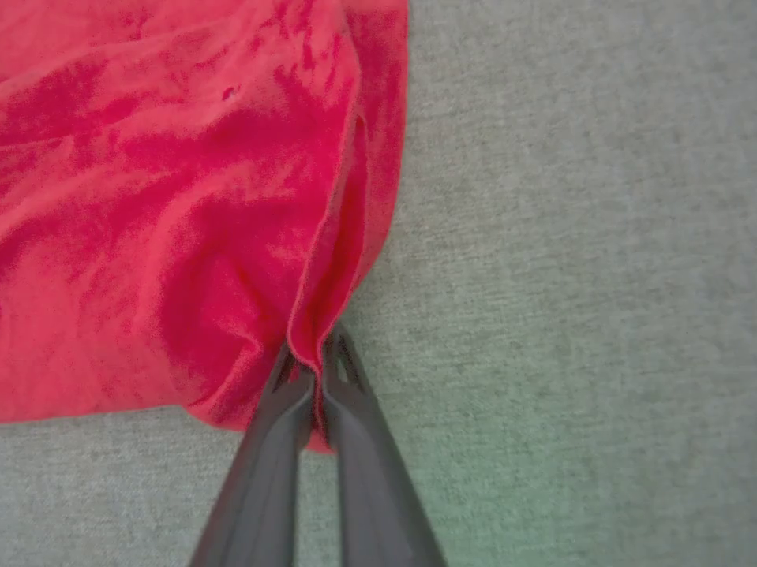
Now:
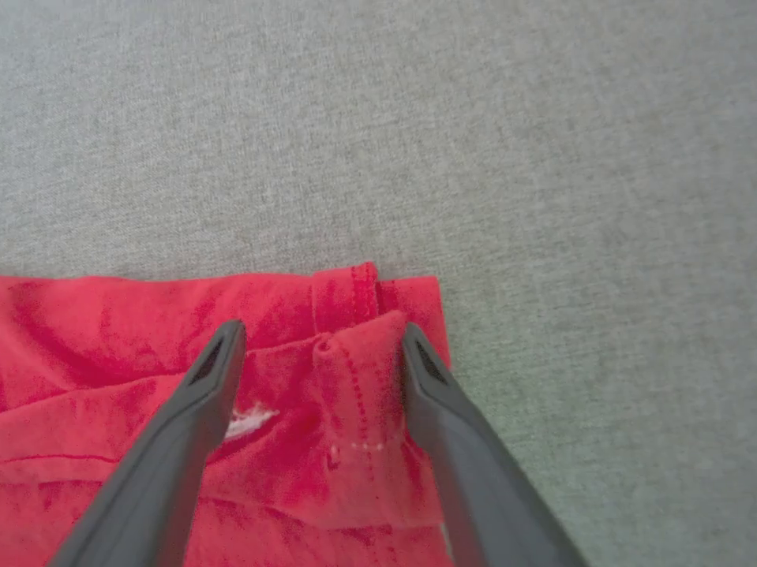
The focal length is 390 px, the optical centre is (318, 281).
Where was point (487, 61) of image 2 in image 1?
[573, 39]
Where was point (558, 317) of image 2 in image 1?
[645, 384]
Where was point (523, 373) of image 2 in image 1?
[597, 450]
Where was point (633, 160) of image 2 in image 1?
[748, 188]
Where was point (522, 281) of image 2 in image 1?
[604, 336]
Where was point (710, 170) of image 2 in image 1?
out of view
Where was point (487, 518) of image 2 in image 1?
on the gripper
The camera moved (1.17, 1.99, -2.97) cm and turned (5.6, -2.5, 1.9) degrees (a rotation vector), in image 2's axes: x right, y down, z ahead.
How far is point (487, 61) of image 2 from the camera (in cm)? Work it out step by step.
Match in image 1: (573, 39)
Lens distortion: too large to triangulate
Estimated depth: about 13.4 cm
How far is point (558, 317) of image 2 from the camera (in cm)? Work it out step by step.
Match in image 1: (645, 384)
Lens distortion: too large to triangulate
Estimated depth: about 11.4 cm
